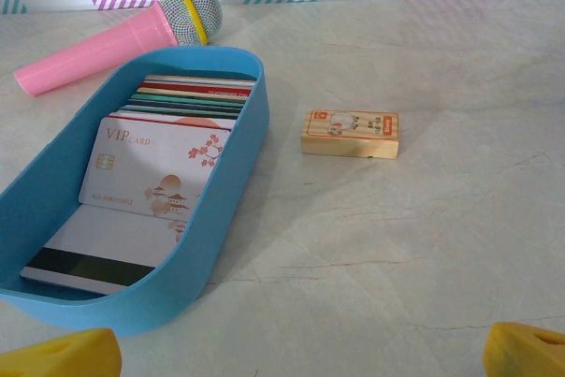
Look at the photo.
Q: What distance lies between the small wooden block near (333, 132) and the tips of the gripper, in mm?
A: 166 mm
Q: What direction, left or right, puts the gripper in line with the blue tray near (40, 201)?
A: left
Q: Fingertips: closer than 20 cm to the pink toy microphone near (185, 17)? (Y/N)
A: N
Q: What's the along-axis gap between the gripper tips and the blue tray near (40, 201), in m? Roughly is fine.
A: 0.11 m
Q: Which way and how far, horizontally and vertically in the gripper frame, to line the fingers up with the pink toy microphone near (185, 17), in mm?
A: left 96 mm, up 81 mm
